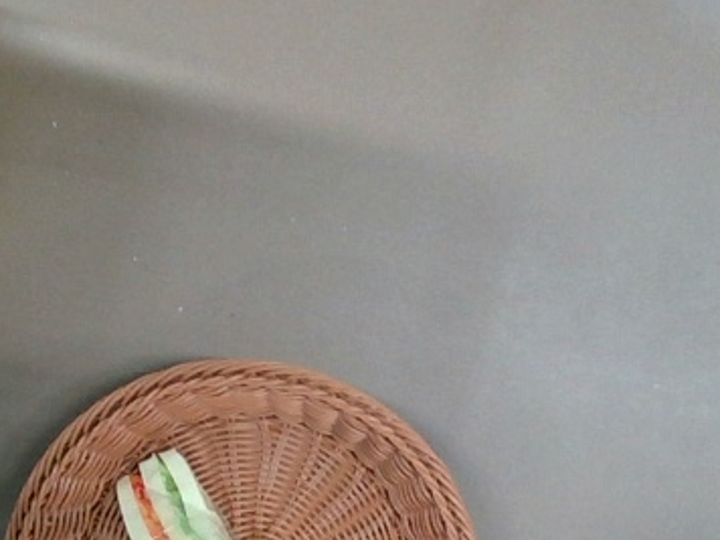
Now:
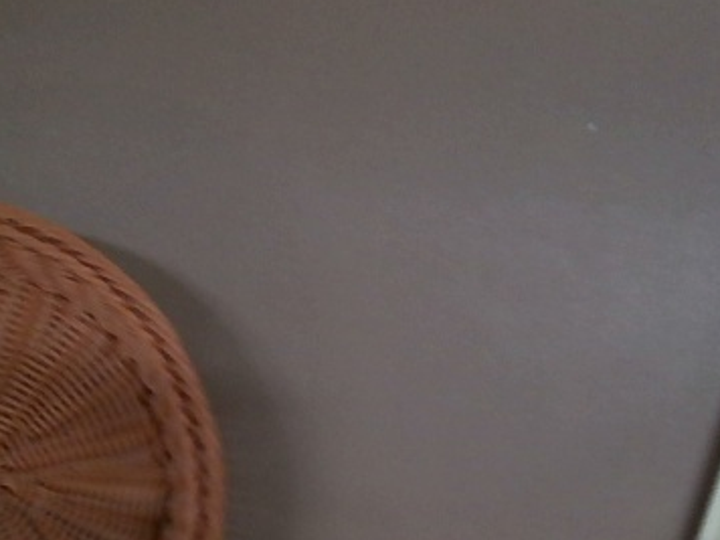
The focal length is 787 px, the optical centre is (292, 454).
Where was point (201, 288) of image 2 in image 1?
[439, 430]
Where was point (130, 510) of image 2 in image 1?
out of view
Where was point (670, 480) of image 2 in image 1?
out of view
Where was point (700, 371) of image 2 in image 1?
out of view
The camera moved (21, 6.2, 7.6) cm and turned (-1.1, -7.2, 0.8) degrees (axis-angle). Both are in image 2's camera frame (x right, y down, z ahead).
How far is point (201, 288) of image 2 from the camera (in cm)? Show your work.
In image 1: (439, 430)
Lens distortion: small
Without the rotation = (439, 430) rotated by (1.1, 7.2, -0.8) degrees = (544, 411)
Parallax in x = 544 - 201 = 343 px
Pixels from centre = 544 - 292 = 252 px
Depth = (focal length · move right - pixels from centre · move ahead) / parallax = (787 · 21 - 252 · 7.6) / 343 = (16527 - 1915.2) / 343 = 14611.8 / 343 = 42.6 cm
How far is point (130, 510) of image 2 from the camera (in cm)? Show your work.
In image 1: out of view, so can't triangulate
Depth by eye ≈ 43.1 cm
